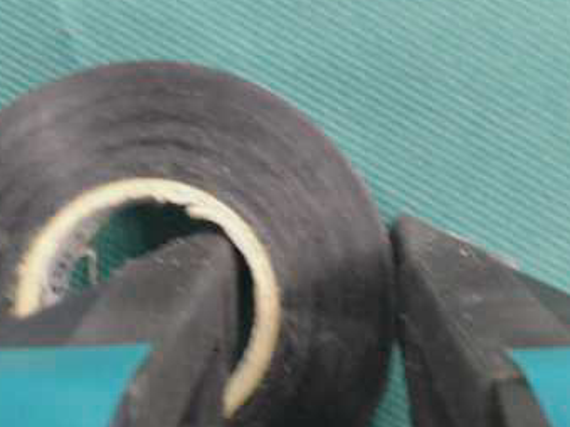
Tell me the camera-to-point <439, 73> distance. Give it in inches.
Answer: 6.4
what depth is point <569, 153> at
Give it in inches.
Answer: 6.3
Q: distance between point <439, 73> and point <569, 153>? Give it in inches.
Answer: 0.9
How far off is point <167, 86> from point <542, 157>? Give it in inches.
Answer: 2.3
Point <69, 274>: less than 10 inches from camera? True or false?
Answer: True.
